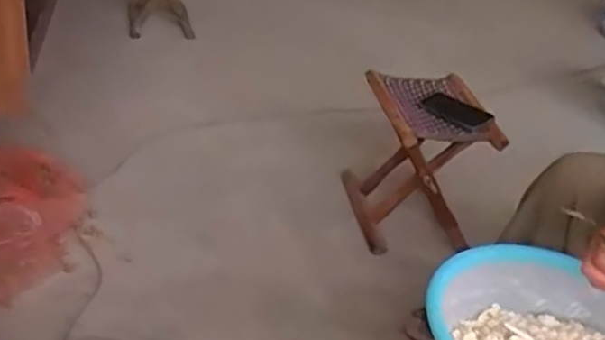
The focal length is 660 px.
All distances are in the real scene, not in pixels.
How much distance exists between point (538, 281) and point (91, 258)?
1.009 m

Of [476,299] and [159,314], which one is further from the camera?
[159,314]

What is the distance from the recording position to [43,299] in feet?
4.717

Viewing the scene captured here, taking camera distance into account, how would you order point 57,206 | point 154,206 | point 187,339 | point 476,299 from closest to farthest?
point 476,299 → point 187,339 → point 57,206 → point 154,206

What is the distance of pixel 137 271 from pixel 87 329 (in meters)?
0.251

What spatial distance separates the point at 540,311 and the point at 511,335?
111 mm

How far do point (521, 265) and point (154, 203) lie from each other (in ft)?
3.365

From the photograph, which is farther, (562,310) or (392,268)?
(392,268)

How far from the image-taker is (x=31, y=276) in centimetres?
147.0

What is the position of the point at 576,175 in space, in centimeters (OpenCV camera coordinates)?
(44.7, 1.1, 116.6)

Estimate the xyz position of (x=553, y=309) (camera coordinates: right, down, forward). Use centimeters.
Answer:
(41.9, 23.8, 118.1)

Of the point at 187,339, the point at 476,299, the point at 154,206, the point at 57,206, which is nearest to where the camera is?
the point at 476,299

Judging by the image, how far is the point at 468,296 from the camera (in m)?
1.121

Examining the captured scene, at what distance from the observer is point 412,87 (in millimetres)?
1928

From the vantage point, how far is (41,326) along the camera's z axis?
4.517 ft

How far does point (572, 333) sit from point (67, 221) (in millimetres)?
1147

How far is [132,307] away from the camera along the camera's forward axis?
142.4 cm

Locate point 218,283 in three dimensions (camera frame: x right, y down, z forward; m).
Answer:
(-0.198, 0.268, 1.535)

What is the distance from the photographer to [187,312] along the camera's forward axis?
1445 millimetres

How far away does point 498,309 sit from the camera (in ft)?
3.773

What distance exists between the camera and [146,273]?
61.67 inches

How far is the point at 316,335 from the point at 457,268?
46.2 centimetres

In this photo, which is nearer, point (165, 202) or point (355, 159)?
point (165, 202)
